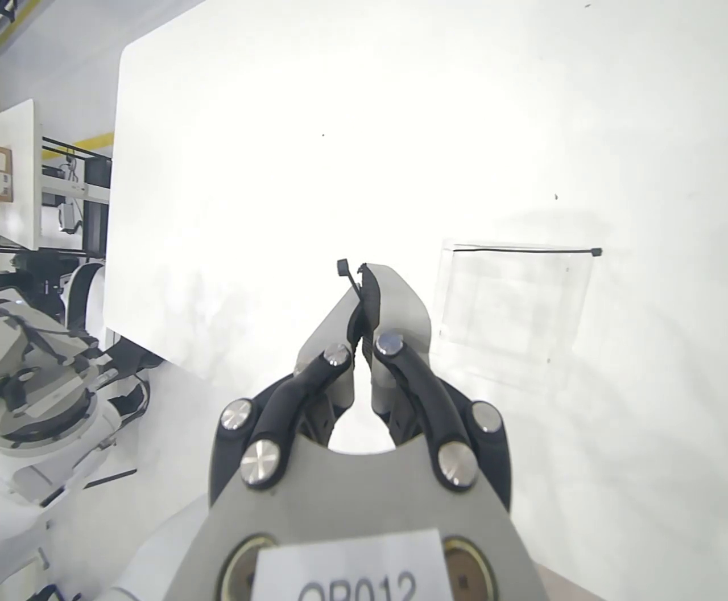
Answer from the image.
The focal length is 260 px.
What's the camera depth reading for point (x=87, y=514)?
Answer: 2018 mm.
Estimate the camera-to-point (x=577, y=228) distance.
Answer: 196 mm.
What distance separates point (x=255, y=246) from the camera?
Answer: 354 mm.
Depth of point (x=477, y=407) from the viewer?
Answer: 73 mm.
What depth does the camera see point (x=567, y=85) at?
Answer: 198 mm.
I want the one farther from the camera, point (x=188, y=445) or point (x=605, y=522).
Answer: Point (x=188, y=445).
